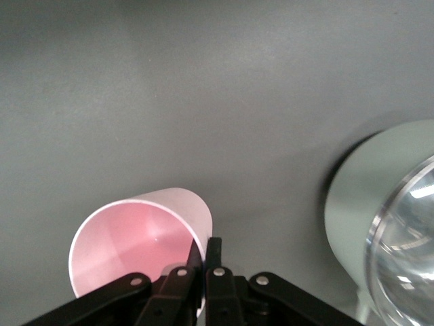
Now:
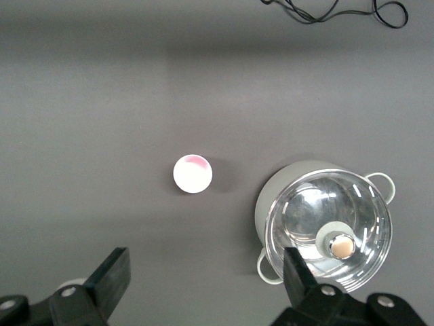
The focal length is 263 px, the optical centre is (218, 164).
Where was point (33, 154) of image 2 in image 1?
out of view
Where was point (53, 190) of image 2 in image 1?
[25, 258]
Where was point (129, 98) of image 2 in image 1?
[86, 99]
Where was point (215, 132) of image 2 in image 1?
[232, 116]
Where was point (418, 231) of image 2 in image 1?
out of view
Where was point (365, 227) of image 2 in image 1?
out of view
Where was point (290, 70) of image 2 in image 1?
out of view
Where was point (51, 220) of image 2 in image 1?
[36, 298]
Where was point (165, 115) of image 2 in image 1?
[147, 111]
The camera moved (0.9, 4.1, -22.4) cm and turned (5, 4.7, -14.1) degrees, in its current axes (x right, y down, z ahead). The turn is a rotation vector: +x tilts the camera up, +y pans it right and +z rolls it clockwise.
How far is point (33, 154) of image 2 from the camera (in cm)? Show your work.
Match in image 1: out of view, so can't triangulate
Estimated depth ≈ 59.0 cm
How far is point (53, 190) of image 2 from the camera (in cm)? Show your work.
Match in image 1: (25, 258)
Lens distortion: small
Corrected for the turn = (25, 258) rotated by (-5, -4.7, 14.1) degrees = (-39, 234)
Parallax in x = -39 - 53 = -92 px
Pixels from centre = -39 - 218 = -257 px
Depth = (focal length * move right - pixels from centre * move ahead) / parallax = (263 * 0.9 - (-257) * (-22.4)) / (-92) = (236.7 - 5756.8) / (-92) = -5520.1 / (-92) = 60.0 cm
